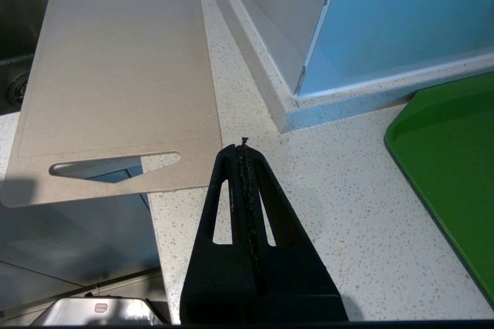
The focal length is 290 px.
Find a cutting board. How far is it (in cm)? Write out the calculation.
Location: (115, 91)
Edge pixels: (24, 103), (215, 103)
Size in pixels = 215 - 24 = 191 px
Real size ~ 26.0 cm
Distance = focal length * real size / size in pixels = 290 * 26.0 / 191 = 39.5 cm
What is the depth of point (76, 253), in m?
0.697
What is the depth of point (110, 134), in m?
0.373
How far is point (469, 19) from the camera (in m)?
0.306
